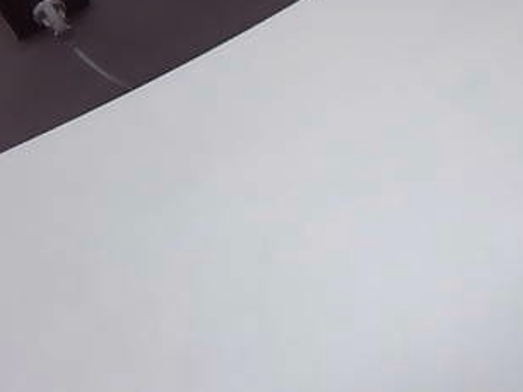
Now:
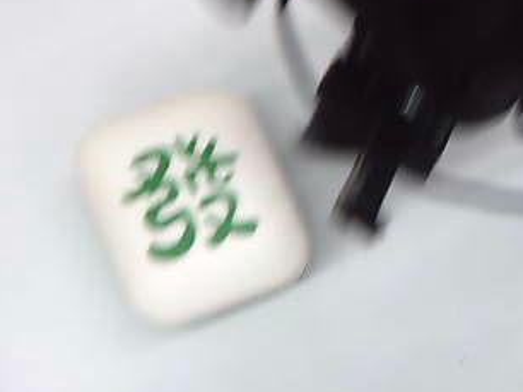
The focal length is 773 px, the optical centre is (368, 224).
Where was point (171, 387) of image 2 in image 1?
out of view
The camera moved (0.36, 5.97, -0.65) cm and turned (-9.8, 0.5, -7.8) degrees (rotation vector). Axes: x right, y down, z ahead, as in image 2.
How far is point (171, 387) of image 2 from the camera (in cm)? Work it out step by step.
In image 1: out of view, so can't triangulate
Depth ≈ 39.1 cm
